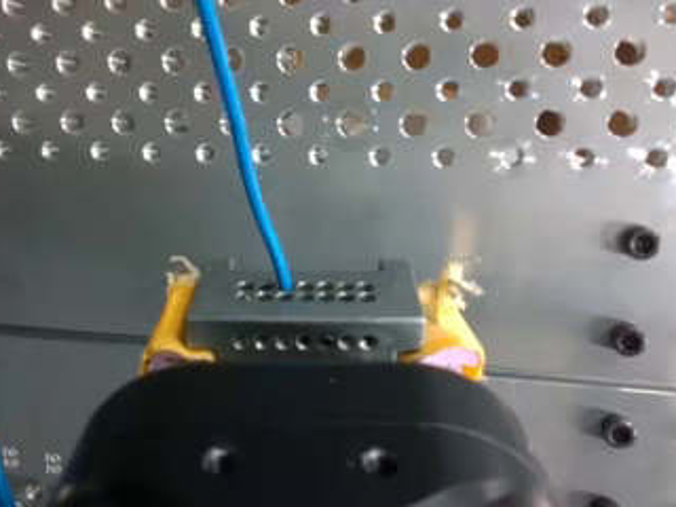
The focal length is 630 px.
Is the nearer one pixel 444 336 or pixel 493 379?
pixel 444 336

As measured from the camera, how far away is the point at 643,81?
189mm

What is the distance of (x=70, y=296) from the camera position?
0.24 meters

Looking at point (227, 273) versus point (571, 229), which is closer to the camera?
point (227, 273)

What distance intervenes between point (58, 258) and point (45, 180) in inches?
1.16

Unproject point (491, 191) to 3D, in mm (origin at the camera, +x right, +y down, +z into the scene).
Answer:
(48, -20, 202)

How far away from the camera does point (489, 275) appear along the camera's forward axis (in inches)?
8.16

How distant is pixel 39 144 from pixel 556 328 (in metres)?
0.19

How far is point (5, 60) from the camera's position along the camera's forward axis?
0.729 feet

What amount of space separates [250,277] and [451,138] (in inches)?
4.02

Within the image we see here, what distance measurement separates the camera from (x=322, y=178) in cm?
21.1

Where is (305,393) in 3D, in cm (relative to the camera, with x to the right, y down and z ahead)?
(-0.4, 1.7, 7.7)

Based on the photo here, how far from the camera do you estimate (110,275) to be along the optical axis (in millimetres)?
232

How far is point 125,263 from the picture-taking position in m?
0.23

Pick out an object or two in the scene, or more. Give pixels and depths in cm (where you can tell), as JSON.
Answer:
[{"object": "blue cable", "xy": [246, 180]}, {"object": "dark grey connector", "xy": [301, 311], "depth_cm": 11.1}]

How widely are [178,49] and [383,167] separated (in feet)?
0.26

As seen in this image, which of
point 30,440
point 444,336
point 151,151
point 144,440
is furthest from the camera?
point 30,440

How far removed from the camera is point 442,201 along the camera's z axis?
20.5cm
